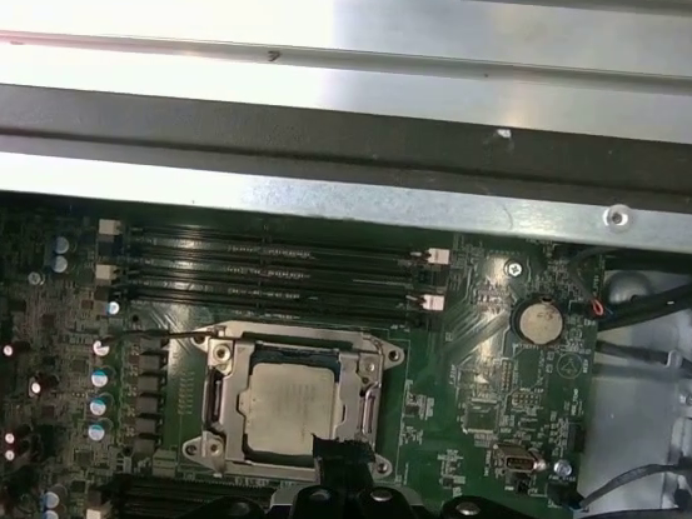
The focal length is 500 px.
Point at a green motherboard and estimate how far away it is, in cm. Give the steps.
Pixel: (489, 327)
Edges: (9, 382), (590, 382)
Size in the image = 590 - 9 = 581 px
True size ≈ 28.6 cm
Distance = focal length * true size / size in the image = 500 * 28.6 / 581 = 24.6 cm
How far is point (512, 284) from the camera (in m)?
0.238
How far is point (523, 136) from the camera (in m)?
0.085
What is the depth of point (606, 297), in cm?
25.3
